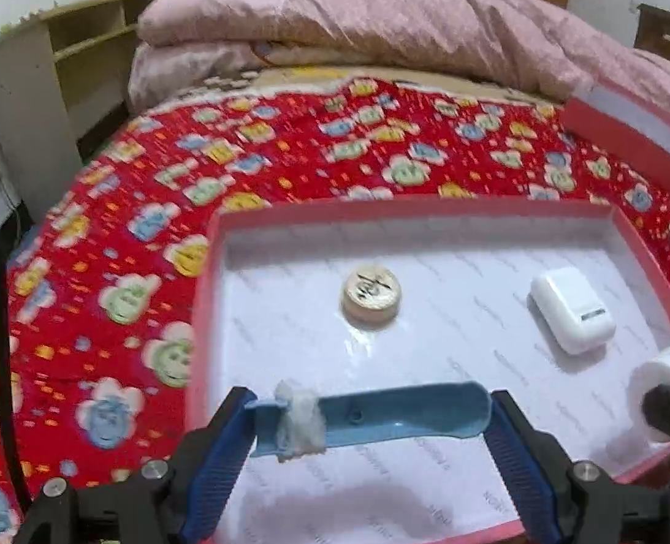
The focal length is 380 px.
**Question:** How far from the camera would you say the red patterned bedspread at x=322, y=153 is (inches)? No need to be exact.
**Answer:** Around 13 inches

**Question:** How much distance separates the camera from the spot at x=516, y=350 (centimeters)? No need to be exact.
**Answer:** Around 18 centimeters

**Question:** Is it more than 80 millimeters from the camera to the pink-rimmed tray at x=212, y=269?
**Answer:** Yes

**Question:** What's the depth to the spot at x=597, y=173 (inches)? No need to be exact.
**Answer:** Around 14 inches

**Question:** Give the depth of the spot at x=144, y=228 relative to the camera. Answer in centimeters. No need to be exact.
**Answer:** Around 25 centimeters

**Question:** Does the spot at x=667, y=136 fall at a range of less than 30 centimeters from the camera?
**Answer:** No

